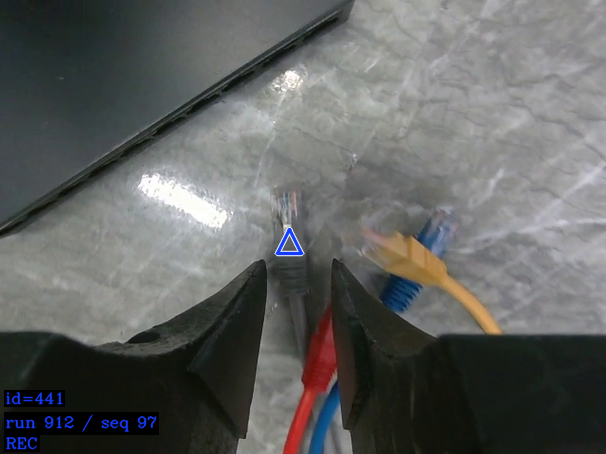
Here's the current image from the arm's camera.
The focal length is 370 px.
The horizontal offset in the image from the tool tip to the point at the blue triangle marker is 3 mm to the left.
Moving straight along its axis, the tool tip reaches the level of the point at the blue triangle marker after 8 mm.
